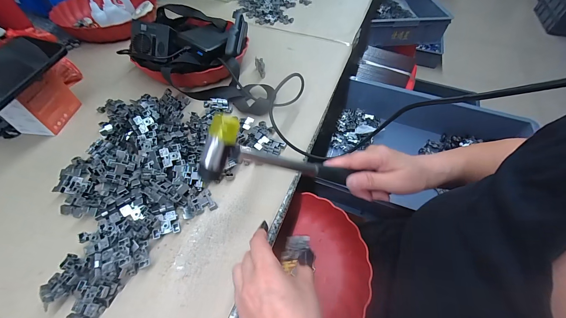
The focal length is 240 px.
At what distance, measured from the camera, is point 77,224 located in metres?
0.329

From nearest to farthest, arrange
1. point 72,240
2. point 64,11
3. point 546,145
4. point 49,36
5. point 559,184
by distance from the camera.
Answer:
1. point 559,184
2. point 546,145
3. point 72,240
4. point 49,36
5. point 64,11

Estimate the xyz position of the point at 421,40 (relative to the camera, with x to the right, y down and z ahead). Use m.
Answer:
(0.653, -0.559, 1.151)

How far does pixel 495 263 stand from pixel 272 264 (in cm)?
17.3

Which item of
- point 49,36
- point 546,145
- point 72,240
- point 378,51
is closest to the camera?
point 546,145

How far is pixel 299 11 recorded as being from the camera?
30.21 inches

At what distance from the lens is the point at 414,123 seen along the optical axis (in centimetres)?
82.0

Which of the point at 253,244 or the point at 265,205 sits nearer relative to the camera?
the point at 253,244

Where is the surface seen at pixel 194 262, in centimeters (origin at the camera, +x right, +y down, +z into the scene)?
(-11.0, 12.9, 30.3)

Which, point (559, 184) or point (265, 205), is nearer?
point (559, 184)

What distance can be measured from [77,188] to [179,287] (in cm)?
20.9

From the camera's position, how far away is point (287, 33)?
0.673 m

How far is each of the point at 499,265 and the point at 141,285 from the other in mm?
348

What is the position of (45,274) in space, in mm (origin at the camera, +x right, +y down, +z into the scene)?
(-287, 139, 296)

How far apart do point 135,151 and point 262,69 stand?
0.986ft

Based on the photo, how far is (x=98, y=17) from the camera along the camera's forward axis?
60.4cm

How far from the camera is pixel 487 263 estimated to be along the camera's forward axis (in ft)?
0.595

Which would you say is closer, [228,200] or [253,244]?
[253,244]

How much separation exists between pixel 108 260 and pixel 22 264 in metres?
0.131

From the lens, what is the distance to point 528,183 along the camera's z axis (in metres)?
0.186

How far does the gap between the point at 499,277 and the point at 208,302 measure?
269 millimetres

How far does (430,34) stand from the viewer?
3.710 feet

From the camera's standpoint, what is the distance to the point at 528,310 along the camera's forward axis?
14.6 centimetres
